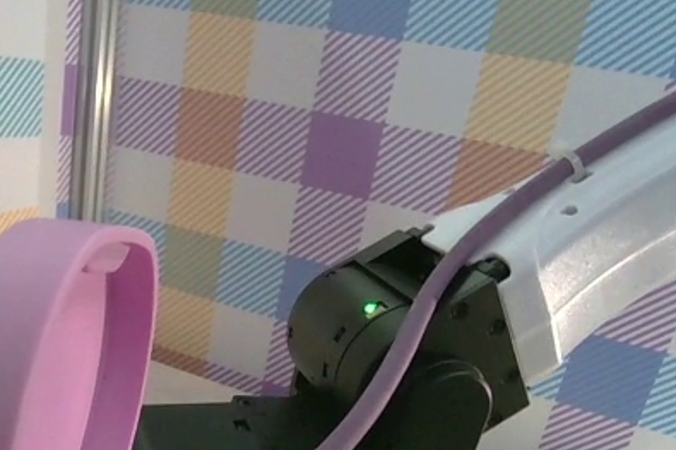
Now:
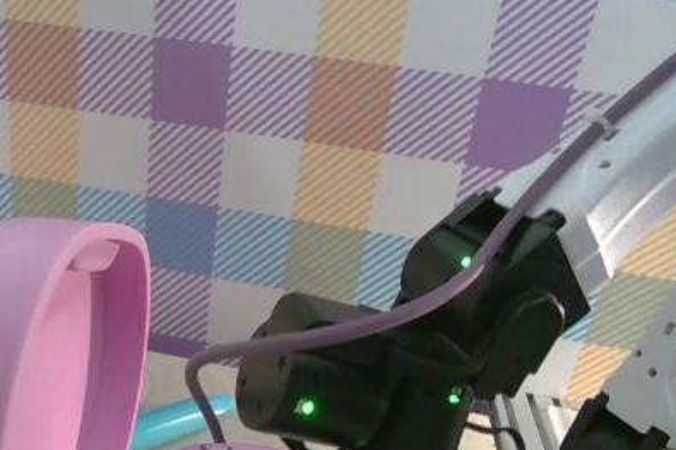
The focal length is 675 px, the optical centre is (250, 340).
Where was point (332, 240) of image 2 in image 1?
hidden
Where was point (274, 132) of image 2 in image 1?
[416, 206]
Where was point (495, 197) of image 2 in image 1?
moved
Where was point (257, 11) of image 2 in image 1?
[412, 93]
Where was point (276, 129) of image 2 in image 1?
[418, 203]
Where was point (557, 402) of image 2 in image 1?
out of view
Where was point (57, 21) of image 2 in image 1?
[227, 91]
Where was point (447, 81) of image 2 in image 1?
hidden
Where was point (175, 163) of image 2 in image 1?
[317, 226]
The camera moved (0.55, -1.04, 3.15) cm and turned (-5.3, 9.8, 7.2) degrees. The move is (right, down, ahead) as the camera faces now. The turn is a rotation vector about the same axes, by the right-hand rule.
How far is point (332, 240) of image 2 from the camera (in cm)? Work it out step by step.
Same point in image 1: hidden, so can't triangulate
Depth by eye ≈ 77.5 cm
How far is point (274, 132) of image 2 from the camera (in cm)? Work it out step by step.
Same point in image 1: (416, 206)
Lens distortion: small
With the camera's turn undone = (416, 206) rotated by (5.3, -9.8, -7.2) degrees = (278, 131)
Parallax in x = 278 - 274 = 4 px, too small to triangulate
Depth by eye ≈ 74.1 cm
